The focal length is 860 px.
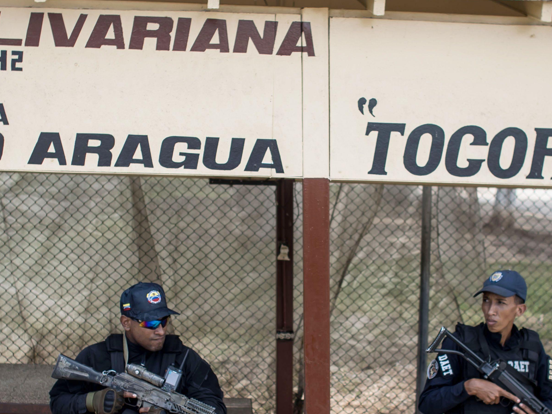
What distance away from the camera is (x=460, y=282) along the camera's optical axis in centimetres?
639

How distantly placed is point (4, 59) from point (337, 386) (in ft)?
14.6

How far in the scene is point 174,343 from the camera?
12.3 ft

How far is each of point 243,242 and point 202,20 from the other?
2480 millimetres

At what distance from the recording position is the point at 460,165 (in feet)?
12.1

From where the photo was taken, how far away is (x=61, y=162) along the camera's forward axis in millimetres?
3562

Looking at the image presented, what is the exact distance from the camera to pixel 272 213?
5910 millimetres

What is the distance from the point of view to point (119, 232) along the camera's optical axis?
19.6 ft

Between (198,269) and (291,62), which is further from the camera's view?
(198,269)

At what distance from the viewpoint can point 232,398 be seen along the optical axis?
579 cm

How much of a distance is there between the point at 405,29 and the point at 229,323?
9.48 feet

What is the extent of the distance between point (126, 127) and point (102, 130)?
10cm

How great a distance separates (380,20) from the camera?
3687mm

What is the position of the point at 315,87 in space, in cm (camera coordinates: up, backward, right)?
(50, -368, 17)

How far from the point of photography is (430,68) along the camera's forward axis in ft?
12.2

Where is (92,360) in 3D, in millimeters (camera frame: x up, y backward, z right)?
(-658, -3630, -785)

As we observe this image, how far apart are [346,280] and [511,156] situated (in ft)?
9.25

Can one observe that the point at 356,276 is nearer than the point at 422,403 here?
No

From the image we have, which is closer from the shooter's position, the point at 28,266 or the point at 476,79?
the point at 476,79

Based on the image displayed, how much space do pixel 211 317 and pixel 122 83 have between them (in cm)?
269

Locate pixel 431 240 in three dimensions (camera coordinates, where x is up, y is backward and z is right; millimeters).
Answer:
(-242, -6075, 1101)
